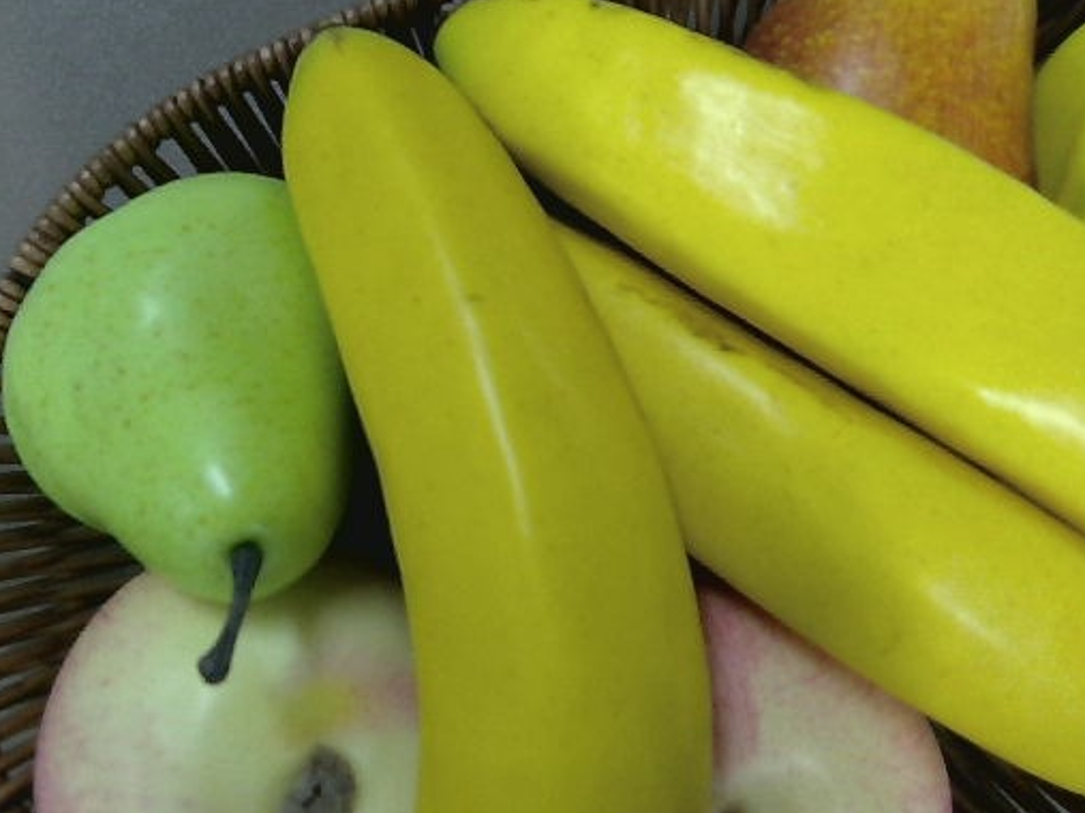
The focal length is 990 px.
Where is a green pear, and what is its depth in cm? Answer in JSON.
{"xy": [174, 384], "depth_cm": 16.0}
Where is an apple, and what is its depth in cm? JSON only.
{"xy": [292, 754], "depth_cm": 16.0}
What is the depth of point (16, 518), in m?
0.211
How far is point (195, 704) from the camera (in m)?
0.161
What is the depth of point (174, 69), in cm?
24.8
